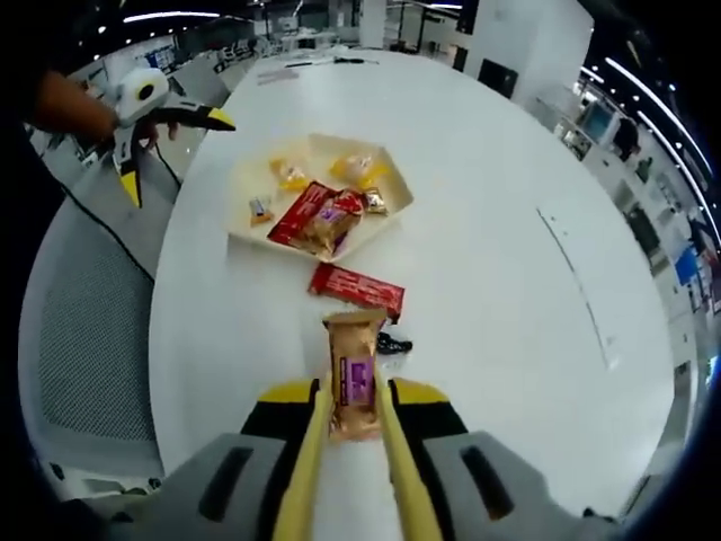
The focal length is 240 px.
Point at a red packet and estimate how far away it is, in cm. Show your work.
Position in the image: (336, 282)
Opposite edges: (313, 275), (401, 305)
Size in pixels = sqrt((401 - 313)**2 + (305 - 275)**2) = 93 px
True size ~ 8.5 cm
Distance = focal length * true size / size in pixels = 240 * 8.5 / 93 = 21.9 cm
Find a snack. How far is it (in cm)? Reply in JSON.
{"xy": [352, 331], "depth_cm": 13.7}
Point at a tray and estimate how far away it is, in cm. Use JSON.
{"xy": [251, 177], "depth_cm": 26.9}
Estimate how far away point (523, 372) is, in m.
0.18
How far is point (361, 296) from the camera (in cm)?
20.5
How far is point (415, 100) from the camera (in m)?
0.49
